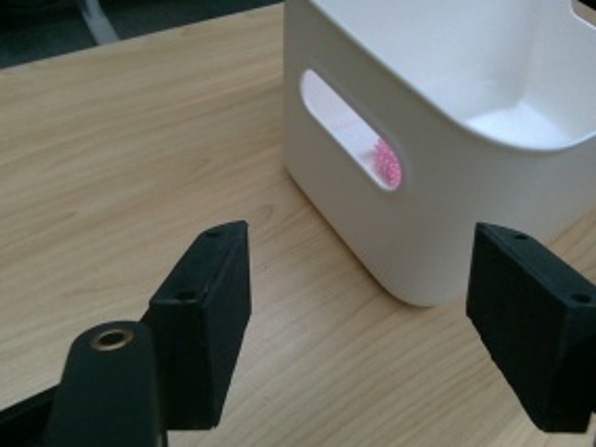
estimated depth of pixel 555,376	72 mm
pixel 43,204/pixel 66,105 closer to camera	pixel 43,204
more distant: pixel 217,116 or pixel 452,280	pixel 217,116
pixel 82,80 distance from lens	390 mm
